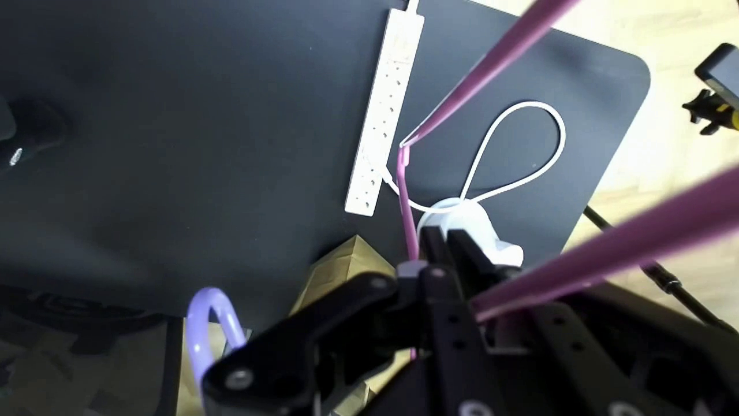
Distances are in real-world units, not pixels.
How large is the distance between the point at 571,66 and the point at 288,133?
47.0 cm

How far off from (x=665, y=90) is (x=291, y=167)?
142.3cm

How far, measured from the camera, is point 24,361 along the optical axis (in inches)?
34.21

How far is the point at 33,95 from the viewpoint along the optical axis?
0.66 m

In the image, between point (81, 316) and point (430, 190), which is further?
point (81, 316)

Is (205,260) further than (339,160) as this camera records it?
Yes

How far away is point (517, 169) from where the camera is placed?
75.3 cm

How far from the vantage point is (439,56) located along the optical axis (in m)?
0.66

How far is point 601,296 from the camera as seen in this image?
0.12 m

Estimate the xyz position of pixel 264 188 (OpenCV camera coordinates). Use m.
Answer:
(-0.188, -0.038, 0.746)

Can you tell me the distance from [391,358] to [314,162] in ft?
2.06

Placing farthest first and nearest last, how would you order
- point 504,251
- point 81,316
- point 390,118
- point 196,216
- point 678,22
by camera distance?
point 678,22 > point 81,316 > point 196,216 > point 390,118 > point 504,251

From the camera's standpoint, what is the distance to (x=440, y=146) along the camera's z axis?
72.8cm

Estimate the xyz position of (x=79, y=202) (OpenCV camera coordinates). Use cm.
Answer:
(-50.9, -1.4, 73.9)

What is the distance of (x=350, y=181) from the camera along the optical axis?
746 mm

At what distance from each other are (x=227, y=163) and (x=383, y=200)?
27.7 centimetres

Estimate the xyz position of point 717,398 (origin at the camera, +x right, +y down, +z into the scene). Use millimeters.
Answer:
(72, 39, 88)

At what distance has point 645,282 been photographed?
182.8 cm

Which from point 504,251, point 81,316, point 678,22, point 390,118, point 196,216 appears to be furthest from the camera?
point 678,22

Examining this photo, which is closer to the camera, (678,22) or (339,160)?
(339,160)

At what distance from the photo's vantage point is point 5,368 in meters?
0.85

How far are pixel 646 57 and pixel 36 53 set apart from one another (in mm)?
1658

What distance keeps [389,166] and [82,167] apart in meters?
0.52
